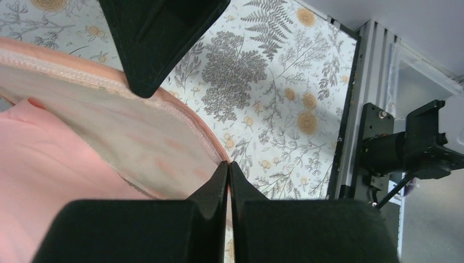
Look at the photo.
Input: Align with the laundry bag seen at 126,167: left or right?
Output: Left, judging by the image.
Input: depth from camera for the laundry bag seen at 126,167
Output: About 0.263 m from the camera.
